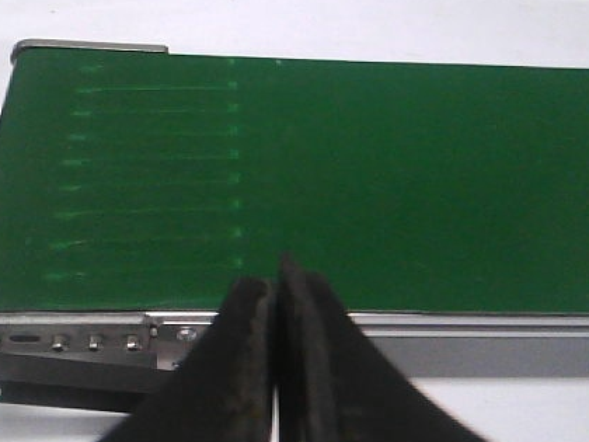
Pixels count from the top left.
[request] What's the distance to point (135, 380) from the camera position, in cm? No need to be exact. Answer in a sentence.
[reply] The camera is 28 centimeters from point (135, 380).
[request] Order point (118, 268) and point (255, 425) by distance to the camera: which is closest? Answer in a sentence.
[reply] Point (255, 425) is the nearer one.
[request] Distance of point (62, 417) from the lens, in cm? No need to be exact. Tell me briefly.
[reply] About 32 centimeters from the camera.
